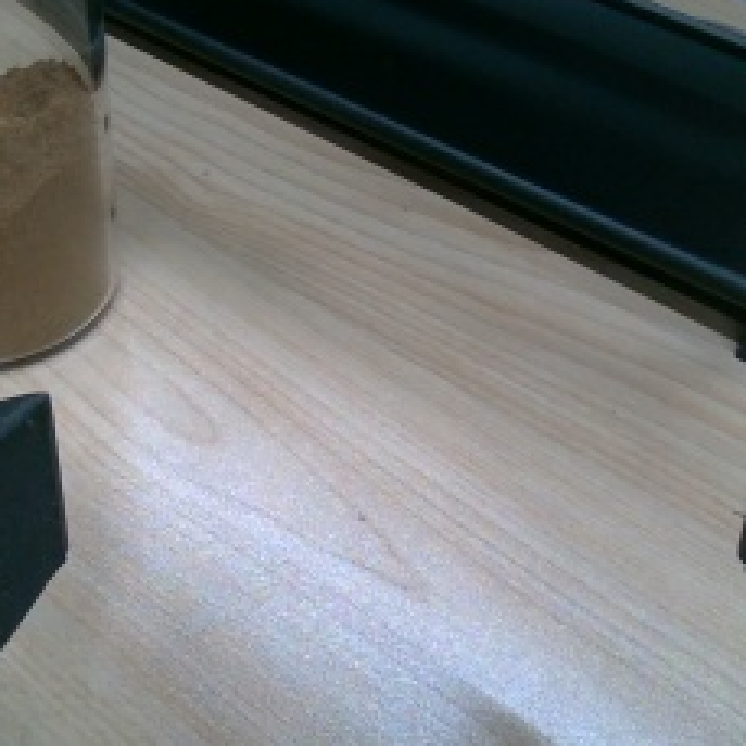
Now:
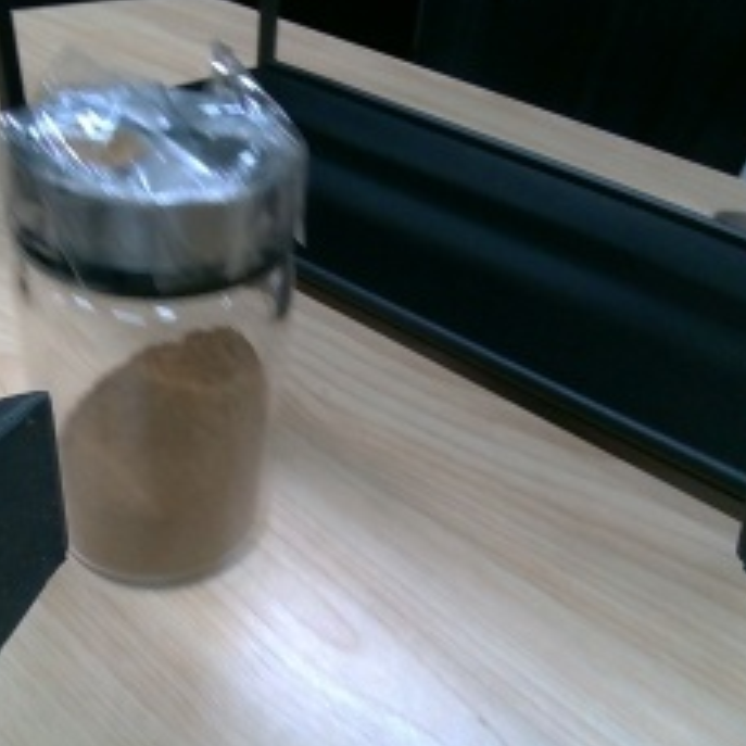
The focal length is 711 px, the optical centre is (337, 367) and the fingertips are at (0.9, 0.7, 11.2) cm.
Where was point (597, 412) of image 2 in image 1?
[542, 198]
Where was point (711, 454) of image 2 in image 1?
[669, 242]
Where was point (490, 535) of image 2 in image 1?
[391, 325]
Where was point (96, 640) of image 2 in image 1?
out of view
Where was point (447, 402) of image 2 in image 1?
[356, 189]
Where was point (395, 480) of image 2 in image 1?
[283, 266]
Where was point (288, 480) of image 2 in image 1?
[146, 261]
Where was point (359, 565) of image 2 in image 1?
[227, 352]
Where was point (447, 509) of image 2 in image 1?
[343, 296]
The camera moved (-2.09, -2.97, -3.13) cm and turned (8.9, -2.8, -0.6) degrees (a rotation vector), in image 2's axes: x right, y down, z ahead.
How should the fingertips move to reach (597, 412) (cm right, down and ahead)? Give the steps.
In image 1: (542, 198)
Lens distortion: small
With the camera's turn undone = (542, 198) rotated by (-8.9, 2.8, 0.6) degrees = (576, 312)
Shift in y = 312 - 412 = -100 px
Pixels from centre = 312 - 367 = -55 px
Depth = (focal length · move down - pixels from centre · move ahead) / shift = (711 · (-2.97) - (-55) · (-3.13)) / (-100) = (-2111.67 - 172.15) / (-100) = -2283.82 / (-100) = 22.8 cm
Right of the camera = (x - centre x) · depth / focal length = (597 - 337) · 22.8 / 711 = 8.3 cm
Down from the camera = (y - centre y) · depth / focal length = (412 - 367) · 22.8 / 711 = 1.4 cm
From the fingertips = (right, down, depth) - fingertips = (8.3, 1.4, 22.8) - (0.9, 0.7, 11.2) = (7.4, 0.7, 11.6) cm
Between the fingers? no
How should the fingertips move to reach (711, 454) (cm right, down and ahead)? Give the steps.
In image 1: (669, 242)
Lens distortion: small
With the camera's turn undone = (669, 242) rotated by (-8.9, 2.8, 0.6) degrees = (708, 356)
Shift in y = 356 - 454 = -98 px
Pixels from centre = 356 - 367 = -11 px
Depth = (focal length · move down - pixels from centre · move ahead) / shift = (711 · (-2.97) - (-11) · (-3.13)) / (-98) = (-2111.67 - 34.43) / (-98) = -2146.1 / (-98) = 21.9 cm
Right of the camera = (x - centre x) · depth / focal length = (711 - 337) · 21.9 / 711 = 11.5 cm
Down from the camera = (y - centre y) · depth / focal length = (454 - 367) · 21.9 / 711 = 2.7 cm
From the fingertips = (right, down, depth) - fingertips = (11.5, 2.7, 21.9) - (0.9, 0.7, 11.2) = (10.6, 2.0, 10.7) cm
Between the fingers? no
